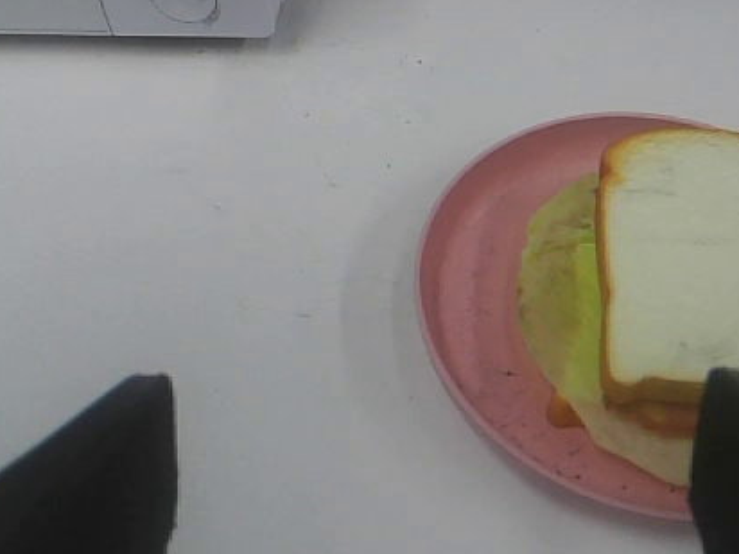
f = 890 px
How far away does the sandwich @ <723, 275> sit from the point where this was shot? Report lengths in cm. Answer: 36.1 cm.
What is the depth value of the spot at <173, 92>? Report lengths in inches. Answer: 20.3 in.
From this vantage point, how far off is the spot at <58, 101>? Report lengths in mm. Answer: 515 mm.
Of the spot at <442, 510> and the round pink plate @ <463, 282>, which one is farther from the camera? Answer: The round pink plate @ <463, 282>.
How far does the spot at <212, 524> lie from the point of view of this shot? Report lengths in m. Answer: 0.368 m.
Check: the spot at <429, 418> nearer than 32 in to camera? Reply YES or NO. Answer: YES.
